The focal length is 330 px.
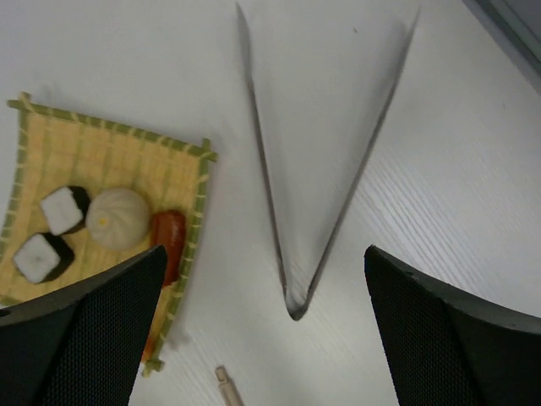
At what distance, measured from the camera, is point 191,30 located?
1.045 feet

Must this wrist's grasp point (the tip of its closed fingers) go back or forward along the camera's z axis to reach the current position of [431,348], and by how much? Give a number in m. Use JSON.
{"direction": "back", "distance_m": 0.058}

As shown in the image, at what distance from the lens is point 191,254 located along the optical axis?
0.308 m

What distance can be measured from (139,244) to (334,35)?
267 mm

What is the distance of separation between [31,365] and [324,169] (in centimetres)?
26.0

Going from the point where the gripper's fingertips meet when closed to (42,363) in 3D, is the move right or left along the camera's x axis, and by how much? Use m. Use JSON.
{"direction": "left", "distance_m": 0.044}

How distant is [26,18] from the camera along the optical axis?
351 millimetres

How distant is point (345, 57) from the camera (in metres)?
0.294

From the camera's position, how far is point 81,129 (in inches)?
12.97

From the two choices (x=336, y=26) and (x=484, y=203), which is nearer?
(x=484, y=203)

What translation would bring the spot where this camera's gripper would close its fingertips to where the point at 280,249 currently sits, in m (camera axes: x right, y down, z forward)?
(0.013, 0.020, 0.157)

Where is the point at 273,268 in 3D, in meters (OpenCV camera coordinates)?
(0.003, 0.058, 0.307)

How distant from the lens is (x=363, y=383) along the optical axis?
29.4cm

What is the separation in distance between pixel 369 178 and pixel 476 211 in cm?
9.2

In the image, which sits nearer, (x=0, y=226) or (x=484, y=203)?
(x=484, y=203)

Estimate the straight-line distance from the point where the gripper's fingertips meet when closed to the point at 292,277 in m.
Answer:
0.163

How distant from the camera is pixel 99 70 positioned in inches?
13.25

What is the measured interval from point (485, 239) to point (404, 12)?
0.681 feet

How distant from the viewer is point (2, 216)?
358mm

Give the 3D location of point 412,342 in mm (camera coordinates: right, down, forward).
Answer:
(44, 43, 103)

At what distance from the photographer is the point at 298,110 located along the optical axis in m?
0.302

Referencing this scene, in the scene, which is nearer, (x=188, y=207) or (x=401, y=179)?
(x=401, y=179)

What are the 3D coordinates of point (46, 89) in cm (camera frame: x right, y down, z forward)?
(-23.7, -12.4, 34.7)

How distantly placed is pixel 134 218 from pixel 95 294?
0.220 meters

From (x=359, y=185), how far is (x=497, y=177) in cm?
11.3
